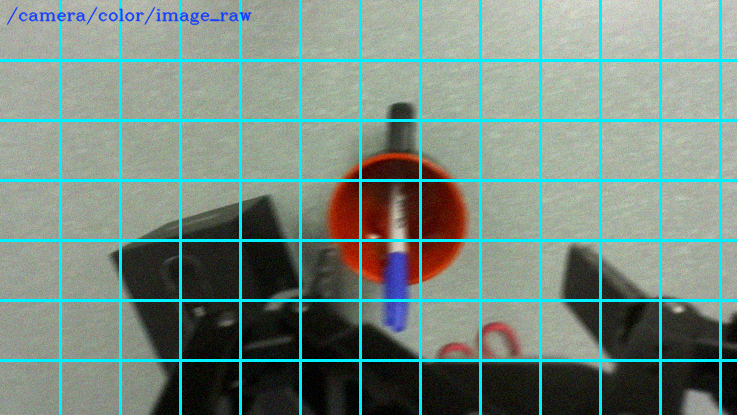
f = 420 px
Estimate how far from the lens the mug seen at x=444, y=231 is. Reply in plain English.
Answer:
In this image, the depth of the mug seen at x=444, y=231 is roughly 30.0 cm.
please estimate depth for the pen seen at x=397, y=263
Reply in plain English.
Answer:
The pen seen at x=397, y=263 has a depth from the camera of 27.3 cm.
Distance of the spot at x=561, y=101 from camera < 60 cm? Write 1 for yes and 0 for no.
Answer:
1
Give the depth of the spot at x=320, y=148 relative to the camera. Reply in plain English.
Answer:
From the lens, the spot at x=320, y=148 is about 34.8 cm away.
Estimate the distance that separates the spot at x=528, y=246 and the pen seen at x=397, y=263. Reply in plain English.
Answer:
Going straight from the spot at x=528, y=246 to the pen seen at x=397, y=263 covers 13.8 cm.
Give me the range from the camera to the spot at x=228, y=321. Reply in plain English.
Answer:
Measured from the camera, the spot at x=228, y=321 is 10.7 cm away.
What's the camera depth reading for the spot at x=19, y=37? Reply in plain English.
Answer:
Seen from the camera, the spot at x=19, y=37 lies at a depth of 34.9 cm.
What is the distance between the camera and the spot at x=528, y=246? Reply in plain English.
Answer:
Judging by eye, the spot at x=528, y=246 is 35.1 cm from the camera.
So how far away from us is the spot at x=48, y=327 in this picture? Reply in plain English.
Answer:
The z-distance from the camera to the spot at x=48, y=327 is 42.6 cm.
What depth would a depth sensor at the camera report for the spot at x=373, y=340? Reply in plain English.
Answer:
The picture puts the spot at x=373, y=340 at a depth of 9.3 cm.
